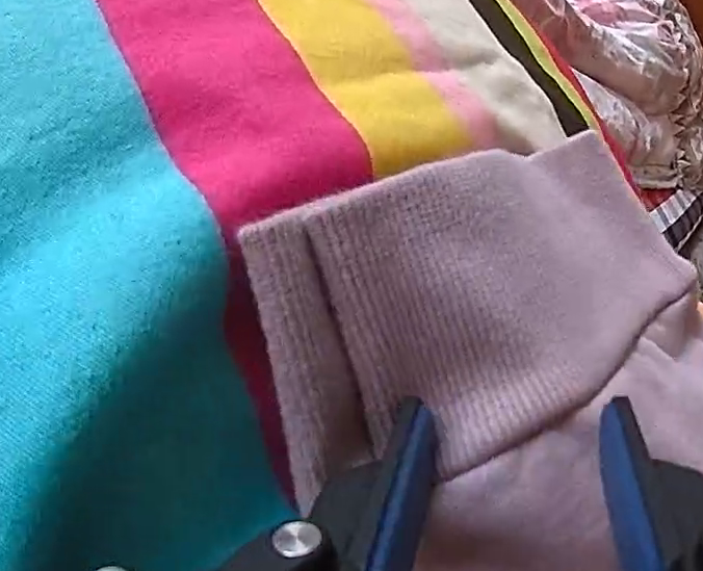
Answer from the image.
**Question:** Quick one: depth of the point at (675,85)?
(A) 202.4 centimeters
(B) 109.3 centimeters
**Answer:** (B)

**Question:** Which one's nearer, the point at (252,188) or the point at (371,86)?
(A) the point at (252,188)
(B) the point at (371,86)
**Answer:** (A)

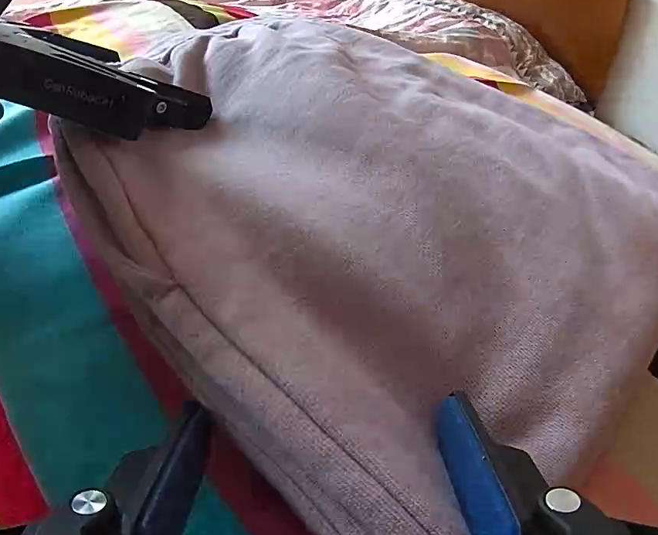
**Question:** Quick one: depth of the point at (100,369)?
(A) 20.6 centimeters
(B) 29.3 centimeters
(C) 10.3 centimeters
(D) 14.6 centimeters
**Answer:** (D)

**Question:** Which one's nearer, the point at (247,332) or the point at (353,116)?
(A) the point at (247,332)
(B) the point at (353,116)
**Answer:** (A)

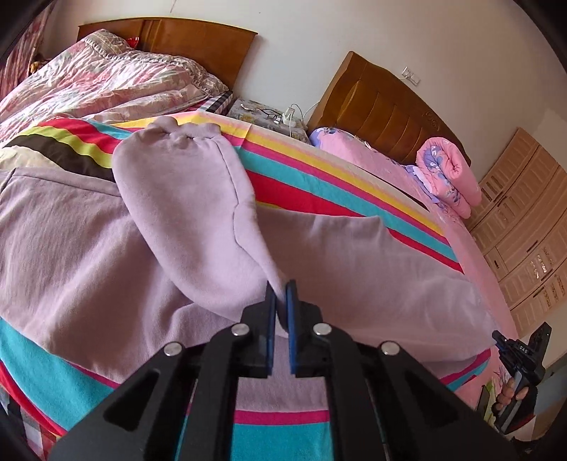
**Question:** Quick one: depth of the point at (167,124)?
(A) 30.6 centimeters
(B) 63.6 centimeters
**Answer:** (A)

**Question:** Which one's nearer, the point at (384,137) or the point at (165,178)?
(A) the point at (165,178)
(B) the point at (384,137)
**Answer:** (A)

